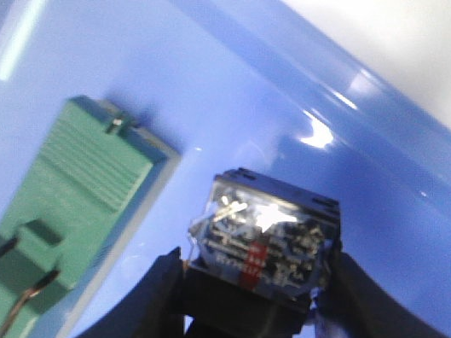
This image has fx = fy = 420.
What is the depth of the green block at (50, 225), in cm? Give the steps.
True size ~ 4.4 cm
Edge pixels: (14, 197), (99, 263)
Size in pixels = sqrt((99 - 14)**2 + (263 - 197)**2) = 108 px
Distance from the camera = focal length * true size / size in pixels = 420 * 4.4 / 108 = 17.1 cm
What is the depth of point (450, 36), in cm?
16.0
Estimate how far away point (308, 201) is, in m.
0.11
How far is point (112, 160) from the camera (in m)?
0.16
